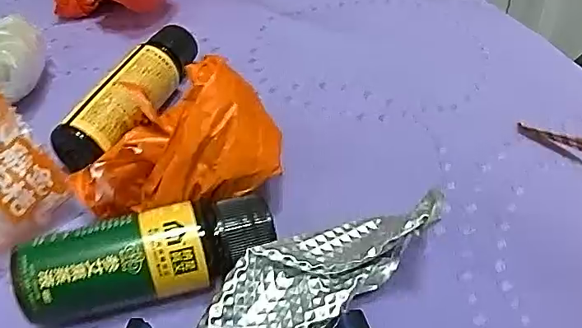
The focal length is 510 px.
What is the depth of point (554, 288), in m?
0.127
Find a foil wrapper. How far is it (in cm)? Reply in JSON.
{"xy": [289, 290], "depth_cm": 12.3}
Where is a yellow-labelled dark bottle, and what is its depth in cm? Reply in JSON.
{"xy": [134, 260], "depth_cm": 12.3}
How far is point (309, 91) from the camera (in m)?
0.187
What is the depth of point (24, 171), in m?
0.144
